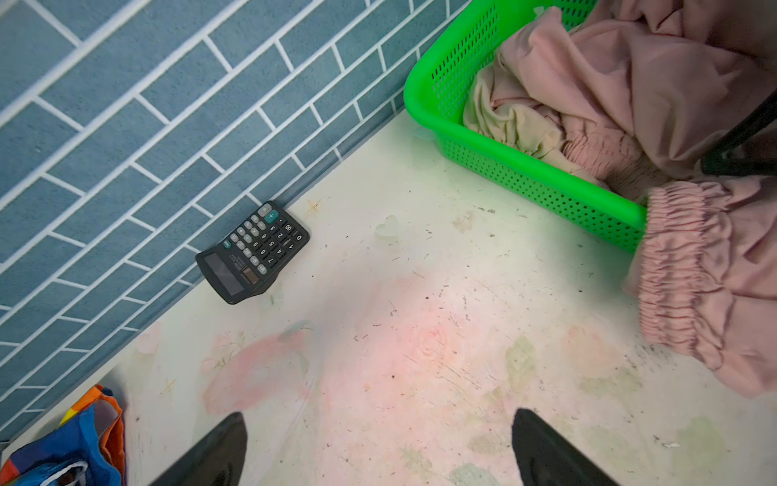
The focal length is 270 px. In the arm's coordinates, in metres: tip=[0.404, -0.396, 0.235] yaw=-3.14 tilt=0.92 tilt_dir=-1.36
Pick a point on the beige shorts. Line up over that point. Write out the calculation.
Beige shorts: at (502, 120)
Where the gripper would land: (431, 405)
Gap right in the picture ≈ 0.107 m
Gap up in the picture ≈ 0.264 m
Picture right, in the arm's axes = (cos(yaw), sin(yaw)) = (cos(-3.14), sin(-3.14)) = (-1.000, -0.002)
Picture up, in the arm's axes = (-sin(yaw), cos(yaw)) = (0.002, -1.000)
Move = gap right · picture right + gap up · picture up = 0.107 · (-1.000, -0.002) + 0.264 · (0.002, -1.000) = (-0.106, -0.264) m
Target = tip + move = (0.404, -0.396) + (-0.106, -0.264) = (0.298, -0.660) m
Distance to move = √((-0.106)² + (-0.264)²) = 0.284 m
Lined up before moving (within 0.02 m)? 0.284 ≥ 0.02, so no
